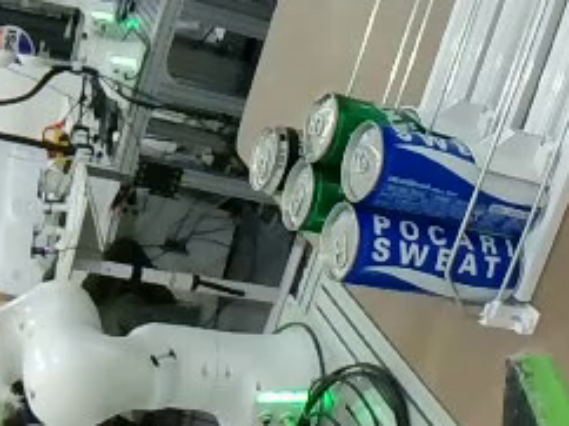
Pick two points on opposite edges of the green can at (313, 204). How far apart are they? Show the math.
Actual size ~ 4.5 cm
Edges: (313, 168), (313, 231)
Apparent size = 231 - 168 = 63 px
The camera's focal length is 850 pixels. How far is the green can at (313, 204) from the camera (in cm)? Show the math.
Distance = focal length * actual size / apparent size = 850 * 4.5 / 63 = 60.7 cm
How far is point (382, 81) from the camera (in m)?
0.843
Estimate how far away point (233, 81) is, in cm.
310.8
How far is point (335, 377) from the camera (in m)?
1.052
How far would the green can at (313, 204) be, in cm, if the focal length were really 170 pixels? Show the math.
Distance = focal length * actual size / apparent size = 170 * 4.5 / 63 = 12.1 cm
